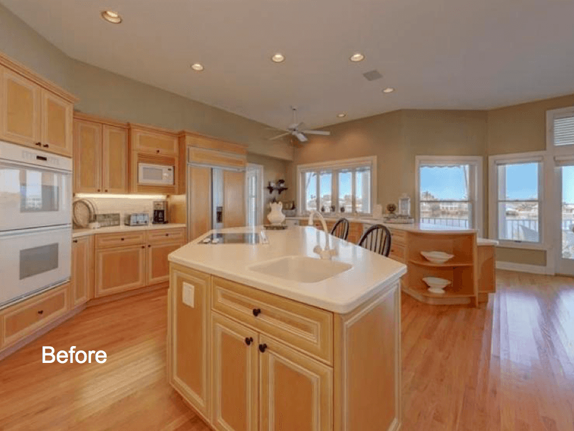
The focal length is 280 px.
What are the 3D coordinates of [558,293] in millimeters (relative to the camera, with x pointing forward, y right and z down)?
(3867, 3560, 1029)

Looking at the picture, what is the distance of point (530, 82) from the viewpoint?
4.29 metres

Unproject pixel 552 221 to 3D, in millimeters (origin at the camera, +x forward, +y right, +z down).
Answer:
(4931, 4441, 96)

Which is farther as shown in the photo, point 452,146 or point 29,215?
point 452,146

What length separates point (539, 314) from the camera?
123 inches

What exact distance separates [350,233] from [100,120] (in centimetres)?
435

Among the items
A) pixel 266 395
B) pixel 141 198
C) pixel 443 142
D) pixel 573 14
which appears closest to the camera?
pixel 266 395

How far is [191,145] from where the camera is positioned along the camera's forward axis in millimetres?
4025

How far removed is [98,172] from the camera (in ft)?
10.7

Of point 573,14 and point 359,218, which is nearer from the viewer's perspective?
point 573,14

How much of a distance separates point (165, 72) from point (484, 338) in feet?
15.4

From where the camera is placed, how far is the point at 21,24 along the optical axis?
2551 millimetres

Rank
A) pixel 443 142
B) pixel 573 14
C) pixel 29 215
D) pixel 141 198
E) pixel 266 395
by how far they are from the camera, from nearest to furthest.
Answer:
pixel 266 395 < pixel 29 215 < pixel 573 14 < pixel 141 198 < pixel 443 142

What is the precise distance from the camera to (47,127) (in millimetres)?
2293

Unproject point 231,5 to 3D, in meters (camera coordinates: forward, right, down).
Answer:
(2.46, -0.51, -1.90)

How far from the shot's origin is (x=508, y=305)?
3416 millimetres

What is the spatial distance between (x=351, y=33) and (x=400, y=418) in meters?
3.31

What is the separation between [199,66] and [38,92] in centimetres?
187

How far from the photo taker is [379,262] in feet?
4.92

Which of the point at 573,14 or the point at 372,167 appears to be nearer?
the point at 573,14

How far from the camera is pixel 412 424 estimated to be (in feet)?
5.12

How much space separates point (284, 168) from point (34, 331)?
18.7 feet

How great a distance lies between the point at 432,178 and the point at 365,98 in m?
2.08
